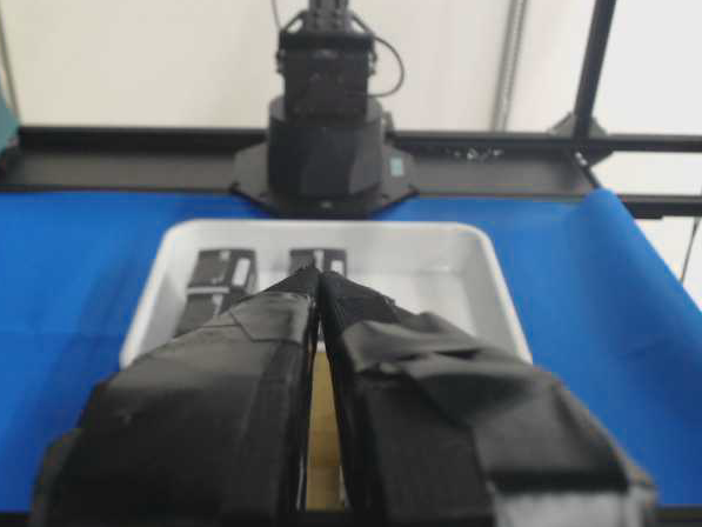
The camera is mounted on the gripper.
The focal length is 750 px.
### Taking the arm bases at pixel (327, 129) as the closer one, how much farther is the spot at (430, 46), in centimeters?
63

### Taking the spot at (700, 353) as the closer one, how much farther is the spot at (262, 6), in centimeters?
71

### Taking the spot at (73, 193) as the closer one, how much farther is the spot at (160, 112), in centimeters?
61

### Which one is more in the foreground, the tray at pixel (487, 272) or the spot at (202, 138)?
tray at pixel (487, 272)

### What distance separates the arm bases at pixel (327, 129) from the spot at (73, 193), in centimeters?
29

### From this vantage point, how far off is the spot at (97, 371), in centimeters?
55

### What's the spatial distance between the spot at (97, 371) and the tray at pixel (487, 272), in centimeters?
32

